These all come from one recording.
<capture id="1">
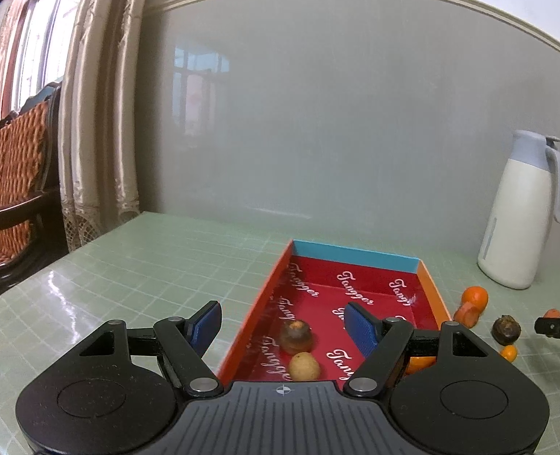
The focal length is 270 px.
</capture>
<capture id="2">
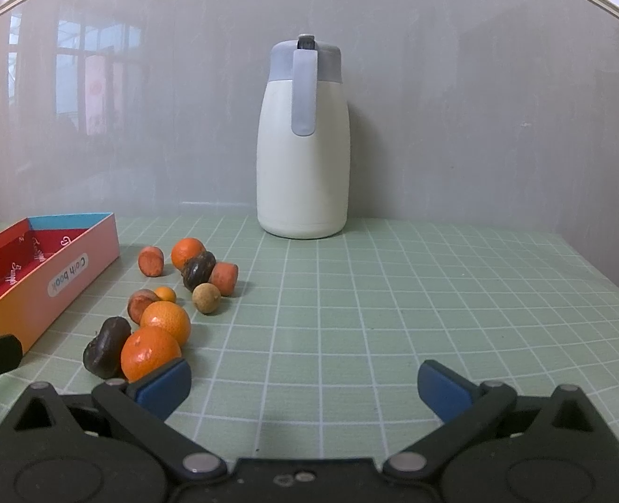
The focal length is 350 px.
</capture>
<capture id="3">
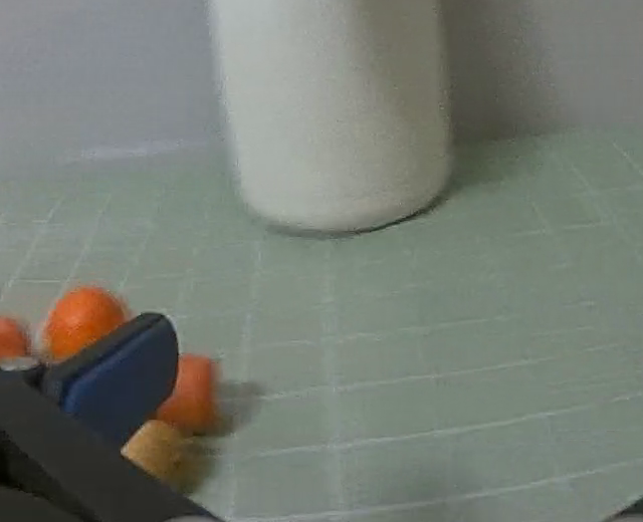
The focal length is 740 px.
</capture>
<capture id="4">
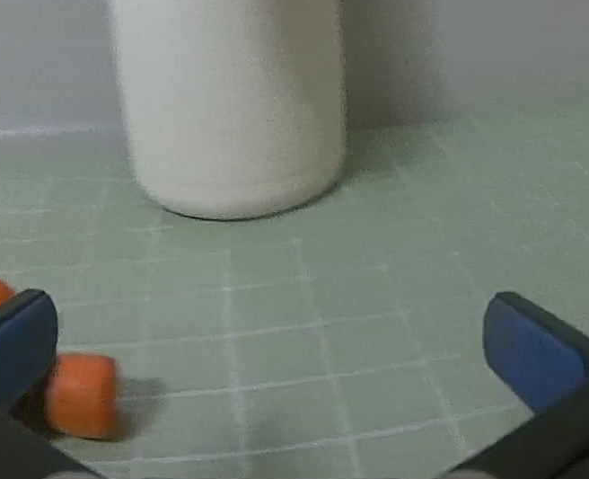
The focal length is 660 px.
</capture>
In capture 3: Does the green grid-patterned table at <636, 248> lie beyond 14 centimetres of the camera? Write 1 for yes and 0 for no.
1
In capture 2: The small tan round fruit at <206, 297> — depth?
28.8 centimetres
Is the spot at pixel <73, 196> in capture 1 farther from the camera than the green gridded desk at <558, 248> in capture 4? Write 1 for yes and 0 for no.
1
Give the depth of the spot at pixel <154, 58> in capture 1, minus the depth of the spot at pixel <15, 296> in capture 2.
31.0 centimetres
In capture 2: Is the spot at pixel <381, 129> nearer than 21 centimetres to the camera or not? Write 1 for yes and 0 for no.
0
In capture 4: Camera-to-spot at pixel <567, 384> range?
10.0 centimetres
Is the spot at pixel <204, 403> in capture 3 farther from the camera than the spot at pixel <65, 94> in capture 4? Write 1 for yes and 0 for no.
0
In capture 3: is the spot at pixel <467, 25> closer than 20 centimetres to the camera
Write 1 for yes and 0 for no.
0
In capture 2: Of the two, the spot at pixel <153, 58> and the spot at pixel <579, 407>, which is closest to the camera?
the spot at pixel <579, 407>
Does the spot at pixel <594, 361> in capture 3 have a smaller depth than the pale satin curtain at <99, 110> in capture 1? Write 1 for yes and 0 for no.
1
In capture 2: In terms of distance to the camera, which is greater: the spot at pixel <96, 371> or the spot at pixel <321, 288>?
the spot at pixel <321, 288>
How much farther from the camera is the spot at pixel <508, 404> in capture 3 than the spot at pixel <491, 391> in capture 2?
19.3 centimetres
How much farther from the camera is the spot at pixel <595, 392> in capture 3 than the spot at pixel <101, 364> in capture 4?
4.6 centimetres
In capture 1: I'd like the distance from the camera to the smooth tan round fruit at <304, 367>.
18.5 centimetres
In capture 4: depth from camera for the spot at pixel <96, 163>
44.7 centimetres
